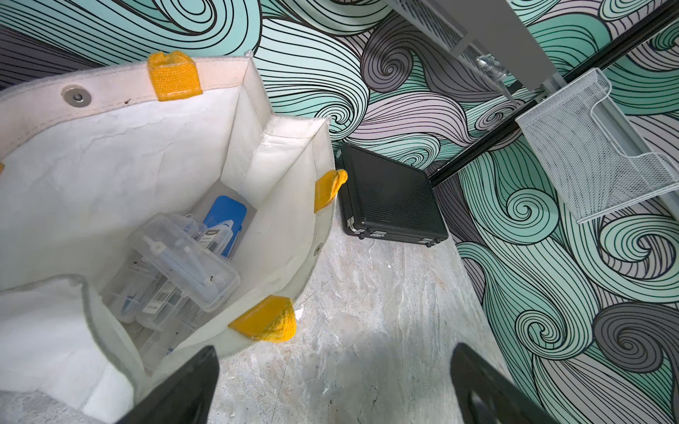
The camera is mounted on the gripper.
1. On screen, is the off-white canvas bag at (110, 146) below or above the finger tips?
Above.
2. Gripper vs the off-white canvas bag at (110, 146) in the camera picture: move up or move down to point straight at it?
Up.
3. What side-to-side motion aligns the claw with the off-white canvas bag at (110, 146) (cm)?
Left: 19.6 centimetres.
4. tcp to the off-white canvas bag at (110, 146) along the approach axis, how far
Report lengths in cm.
14.9 centimetres.
